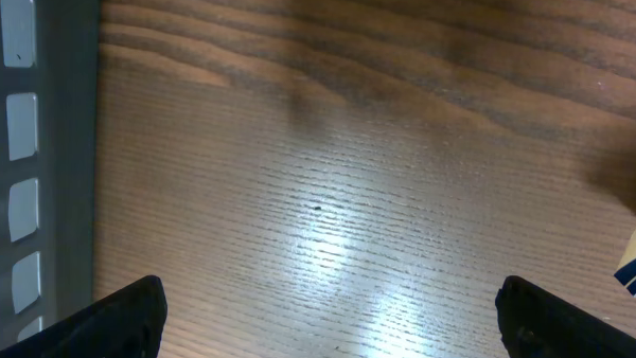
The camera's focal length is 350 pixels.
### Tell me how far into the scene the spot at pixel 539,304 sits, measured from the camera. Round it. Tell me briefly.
The range from the camera to the spot at pixel 539,304 is 0.08 meters.

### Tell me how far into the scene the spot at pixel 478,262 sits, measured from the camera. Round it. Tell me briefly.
The range from the camera to the spot at pixel 478,262 is 0.17 meters.

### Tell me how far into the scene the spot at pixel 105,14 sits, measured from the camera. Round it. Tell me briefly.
The range from the camera to the spot at pixel 105,14 is 0.18 meters.

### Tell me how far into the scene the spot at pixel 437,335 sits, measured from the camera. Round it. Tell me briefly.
The range from the camera to the spot at pixel 437,335 is 0.19 meters.

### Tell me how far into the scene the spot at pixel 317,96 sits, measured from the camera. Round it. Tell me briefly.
The range from the camera to the spot at pixel 317,96 is 0.17 meters.

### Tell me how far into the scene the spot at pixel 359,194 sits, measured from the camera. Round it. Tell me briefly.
The range from the camera to the spot at pixel 359,194 is 0.18 meters.

